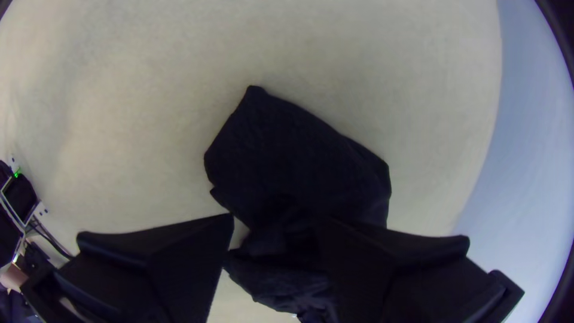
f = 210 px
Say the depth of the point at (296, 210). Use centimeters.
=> 13.1 centimeters.
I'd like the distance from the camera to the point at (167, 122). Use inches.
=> 5.0 inches.
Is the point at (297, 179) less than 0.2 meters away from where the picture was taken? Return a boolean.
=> True
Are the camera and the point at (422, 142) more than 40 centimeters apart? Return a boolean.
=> False
